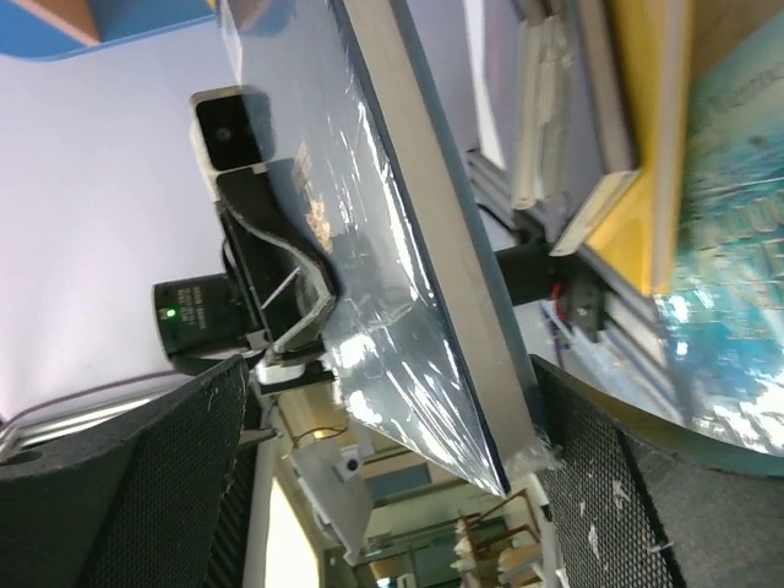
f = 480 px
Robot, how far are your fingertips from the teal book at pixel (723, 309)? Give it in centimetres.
around 18.7 centimeters
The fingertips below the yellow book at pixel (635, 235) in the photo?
yes
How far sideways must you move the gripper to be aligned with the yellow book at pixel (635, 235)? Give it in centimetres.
right: 13.1 centimeters
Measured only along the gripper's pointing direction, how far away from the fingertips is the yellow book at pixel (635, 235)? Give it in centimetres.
around 10.4 centimeters
